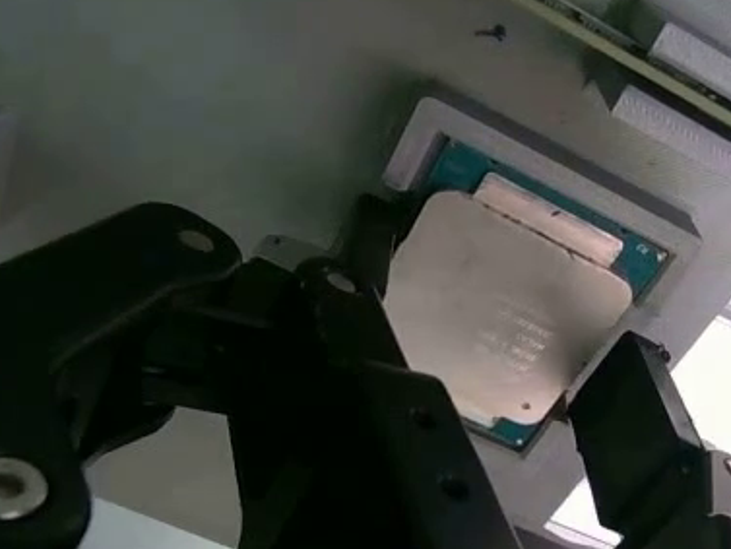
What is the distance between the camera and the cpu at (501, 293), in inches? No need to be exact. 6
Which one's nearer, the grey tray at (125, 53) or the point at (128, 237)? point at (128, 237)
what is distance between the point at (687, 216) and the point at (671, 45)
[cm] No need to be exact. 4
